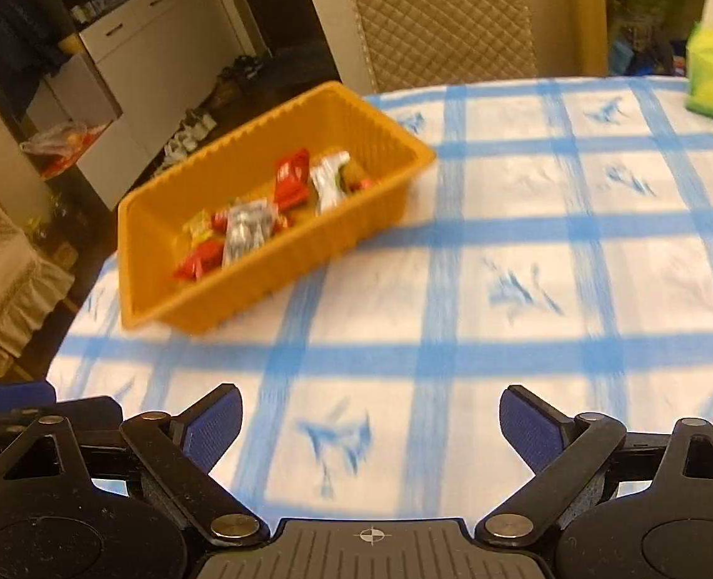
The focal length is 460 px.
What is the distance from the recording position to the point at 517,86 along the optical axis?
0.49 metres

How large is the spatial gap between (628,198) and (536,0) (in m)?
1.02

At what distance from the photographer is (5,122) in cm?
165.5

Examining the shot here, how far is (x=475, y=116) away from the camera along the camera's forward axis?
0.47m

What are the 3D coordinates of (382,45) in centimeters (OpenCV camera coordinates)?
(6.2, -60.5, 104.9)

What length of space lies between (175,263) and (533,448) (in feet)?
1.40

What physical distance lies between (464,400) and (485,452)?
37mm

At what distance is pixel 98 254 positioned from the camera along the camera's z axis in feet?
6.60

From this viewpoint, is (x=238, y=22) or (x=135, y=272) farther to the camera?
(x=238, y=22)

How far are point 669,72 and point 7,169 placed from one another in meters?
2.52

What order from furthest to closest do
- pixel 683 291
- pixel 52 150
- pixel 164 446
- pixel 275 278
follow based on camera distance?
pixel 52 150 → pixel 275 278 → pixel 683 291 → pixel 164 446

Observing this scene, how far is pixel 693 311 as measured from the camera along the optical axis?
0.26 metres

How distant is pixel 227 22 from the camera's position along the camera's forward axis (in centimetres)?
267.5

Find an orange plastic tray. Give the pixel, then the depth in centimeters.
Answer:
(372, 216), 37.2 centimeters

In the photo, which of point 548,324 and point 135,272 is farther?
point 135,272

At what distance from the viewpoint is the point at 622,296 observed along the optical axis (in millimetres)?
289

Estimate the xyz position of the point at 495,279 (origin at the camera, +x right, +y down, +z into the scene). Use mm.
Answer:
(102, -7, 332)

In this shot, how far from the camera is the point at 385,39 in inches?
40.69
